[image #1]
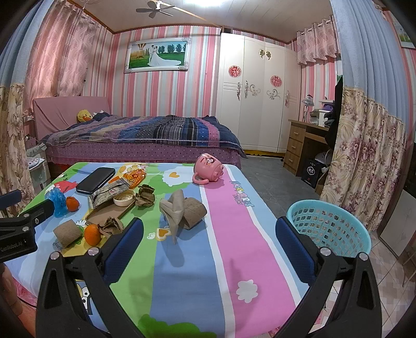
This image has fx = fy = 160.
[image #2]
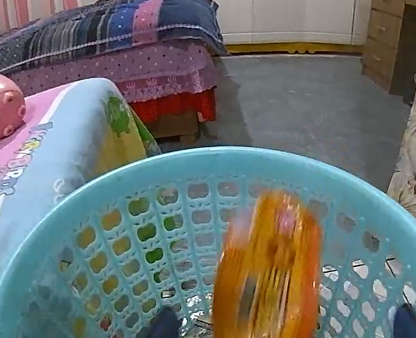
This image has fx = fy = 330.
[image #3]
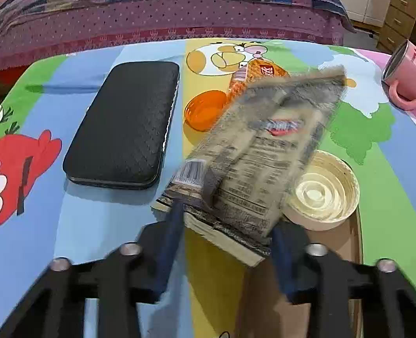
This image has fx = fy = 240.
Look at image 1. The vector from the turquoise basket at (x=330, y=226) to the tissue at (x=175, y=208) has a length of 17.8in.
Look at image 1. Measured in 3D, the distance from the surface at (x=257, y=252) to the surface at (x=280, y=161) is 102.0in.
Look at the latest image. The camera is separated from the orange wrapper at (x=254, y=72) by 9.4in.
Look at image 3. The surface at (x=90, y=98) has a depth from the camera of 9.4in.
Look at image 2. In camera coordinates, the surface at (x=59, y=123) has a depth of 14.6in.
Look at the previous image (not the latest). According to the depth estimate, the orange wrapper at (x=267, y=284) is 5.5in from the camera.
